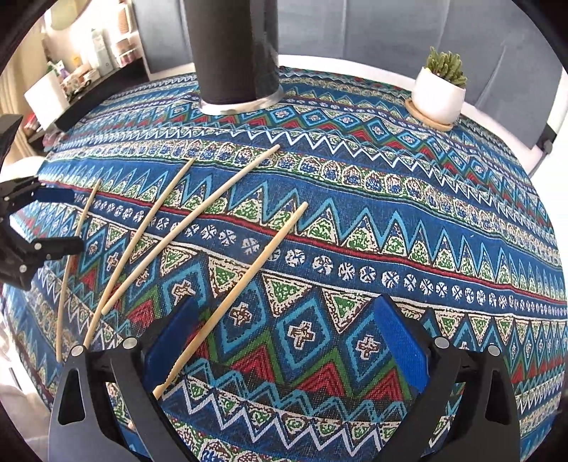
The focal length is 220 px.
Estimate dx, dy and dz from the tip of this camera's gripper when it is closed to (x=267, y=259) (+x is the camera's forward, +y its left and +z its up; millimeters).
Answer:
(0, 10, 23)

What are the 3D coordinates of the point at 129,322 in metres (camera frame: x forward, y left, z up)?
(0.107, 0.099, -0.055)

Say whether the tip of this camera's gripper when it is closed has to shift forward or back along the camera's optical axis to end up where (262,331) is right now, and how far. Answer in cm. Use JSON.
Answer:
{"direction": "back", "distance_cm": 2.1}

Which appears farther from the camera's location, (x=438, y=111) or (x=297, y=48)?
(x=297, y=48)

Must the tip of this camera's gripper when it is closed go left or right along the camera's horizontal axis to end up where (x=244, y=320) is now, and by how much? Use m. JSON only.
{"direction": "left", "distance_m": 0.022}

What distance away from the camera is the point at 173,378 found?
92 millimetres

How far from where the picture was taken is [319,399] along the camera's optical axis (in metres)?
0.088

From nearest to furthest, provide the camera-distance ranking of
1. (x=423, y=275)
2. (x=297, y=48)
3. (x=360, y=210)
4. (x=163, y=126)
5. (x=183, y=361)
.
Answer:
1. (x=183, y=361)
2. (x=423, y=275)
3. (x=360, y=210)
4. (x=163, y=126)
5. (x=297, y=48)

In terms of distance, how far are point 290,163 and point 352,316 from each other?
124mm

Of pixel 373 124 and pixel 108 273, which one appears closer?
pixel 108 273

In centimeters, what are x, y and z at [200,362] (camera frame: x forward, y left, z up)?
(9.8, 4.5, -6.8)

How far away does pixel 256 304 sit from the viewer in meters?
0.116

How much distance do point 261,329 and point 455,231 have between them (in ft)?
0.534

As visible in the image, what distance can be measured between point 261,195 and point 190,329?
101 millimetres

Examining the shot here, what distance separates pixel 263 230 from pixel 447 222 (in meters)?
0.146

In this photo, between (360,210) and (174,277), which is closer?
(174,277)

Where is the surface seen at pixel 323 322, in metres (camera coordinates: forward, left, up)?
(0.110, -0.022, -0.046)

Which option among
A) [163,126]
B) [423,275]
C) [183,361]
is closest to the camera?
[183,361]

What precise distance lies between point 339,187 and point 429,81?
8.59 inches

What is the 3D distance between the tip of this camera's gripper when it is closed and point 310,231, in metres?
0.044

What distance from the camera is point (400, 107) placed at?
245 millimetres

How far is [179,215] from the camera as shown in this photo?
14.8 centimetres

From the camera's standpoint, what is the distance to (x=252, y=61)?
17.9 centimetres

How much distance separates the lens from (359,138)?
0.628 ft

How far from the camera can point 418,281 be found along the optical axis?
11.9 cm

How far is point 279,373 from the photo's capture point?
9.6 cm

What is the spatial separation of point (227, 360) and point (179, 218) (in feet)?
0.339
